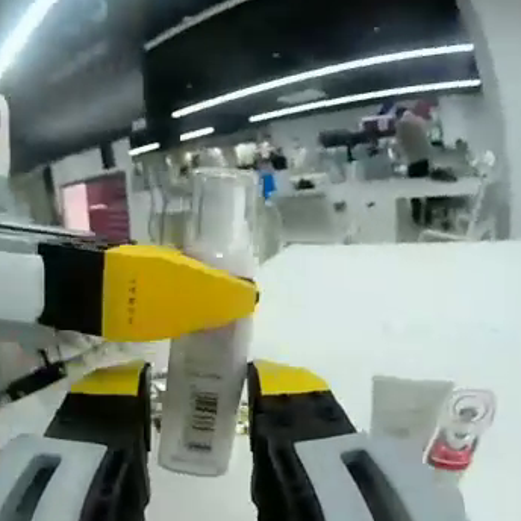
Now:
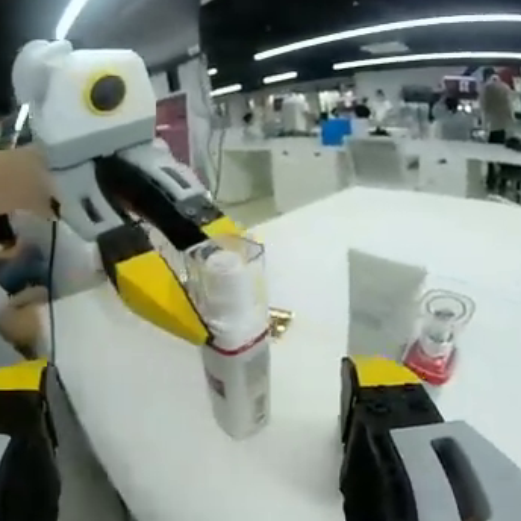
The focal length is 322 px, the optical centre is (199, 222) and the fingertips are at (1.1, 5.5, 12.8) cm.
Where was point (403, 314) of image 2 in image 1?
[431, 421]
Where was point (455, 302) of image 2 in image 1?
[478, 400]
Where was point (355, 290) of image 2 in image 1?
[381, 409]
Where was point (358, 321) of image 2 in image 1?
[385, 434]
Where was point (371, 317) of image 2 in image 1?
[399, 429]
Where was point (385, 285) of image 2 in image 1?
[412, 401]
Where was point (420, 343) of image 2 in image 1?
[443, 438]
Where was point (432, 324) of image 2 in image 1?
[457, 424]
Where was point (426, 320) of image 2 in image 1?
[450, 419]
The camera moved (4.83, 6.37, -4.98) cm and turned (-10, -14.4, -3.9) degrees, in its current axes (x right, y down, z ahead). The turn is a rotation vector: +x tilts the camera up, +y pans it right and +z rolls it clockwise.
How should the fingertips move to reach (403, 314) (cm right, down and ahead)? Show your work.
Same point in image 1: (431, 421)
Lens distortion: too large to triangulate
Depth ≈ 17.3 cm
Right of the camera ≈ 13.3 cm
Down from the camera ≈ 6.0 cm
Offset = (right, down, depth) − fingertips = (13.3, 6.0, 17.3) − (1.1, 5.5, 12.8) = (12.2, 0.5, 4.5) cm
Would closing now pinch that exact spot? no
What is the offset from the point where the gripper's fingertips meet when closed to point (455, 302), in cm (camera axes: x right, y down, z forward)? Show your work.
Same point in image 1: (478, 400)
Lens distortion: too large to triangulate
Depth ≈ 15.1 cm
Right of the camera ≈ 16.2 cm
Down from the camera ≈ 5.0 cm
Offset = (right, down, depth) − fingertips = (16.2, 5.0, 15.1) − (1.1, 5.5, 12.8) = (15.1, -0.5, 2.3) cm
Would closing now pinch that exact spot? no
